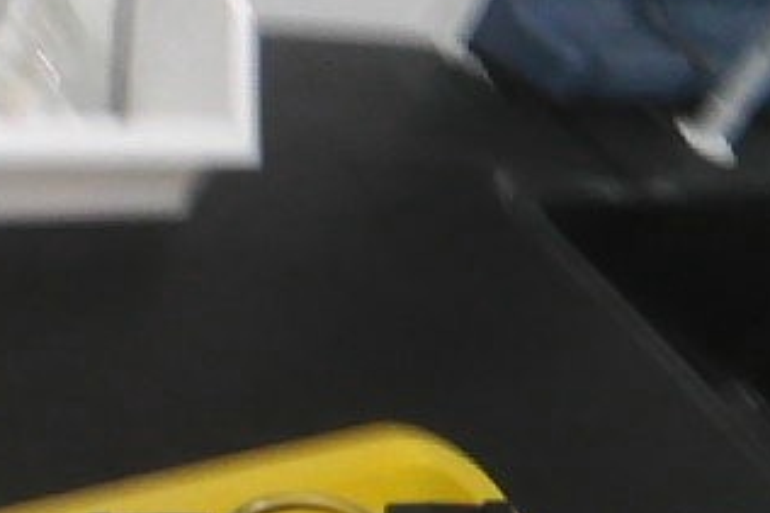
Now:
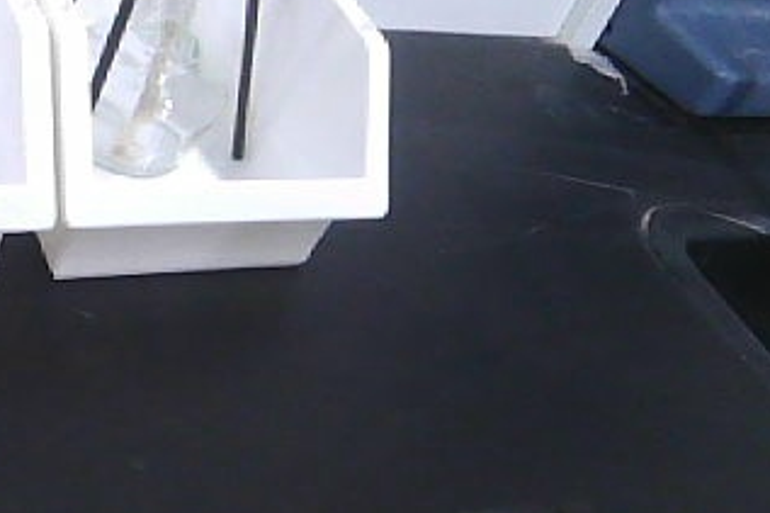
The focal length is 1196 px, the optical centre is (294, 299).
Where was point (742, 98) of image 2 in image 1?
[591, 81]
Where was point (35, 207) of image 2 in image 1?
out of view
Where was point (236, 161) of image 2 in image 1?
[113, 113]
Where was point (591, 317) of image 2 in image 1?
[455, 264]
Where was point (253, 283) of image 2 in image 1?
[133, 229]
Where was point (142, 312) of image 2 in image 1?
[25, 251]
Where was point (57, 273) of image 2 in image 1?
out of view
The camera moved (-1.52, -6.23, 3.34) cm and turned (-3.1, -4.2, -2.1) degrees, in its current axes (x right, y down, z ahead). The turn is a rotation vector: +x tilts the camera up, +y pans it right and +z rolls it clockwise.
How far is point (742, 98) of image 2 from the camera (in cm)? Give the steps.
In image 1: (591, 81)
Lens distortion: small
Without the rotation = (591, 81) rotated by (3.1, 4.2, 2.1) degrees = (699, 21)
Parallax in y = 21 - 98 = -77 px
Pixels from centre = 21 - 299 = -278 px
Depth = (focal length * move down - pixels from centre * move ahead) / parallax = (1196 * (-6.23) - (-278) * 3.34) / (-77) = (-7451.08 - (-928.52)) / (-77) = -6522.56 / (-77) = 84.7 cm
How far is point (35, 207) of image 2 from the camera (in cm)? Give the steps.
In image 1: out of view, so can't triangulate
Depth by eye ≈ 46.2 cm
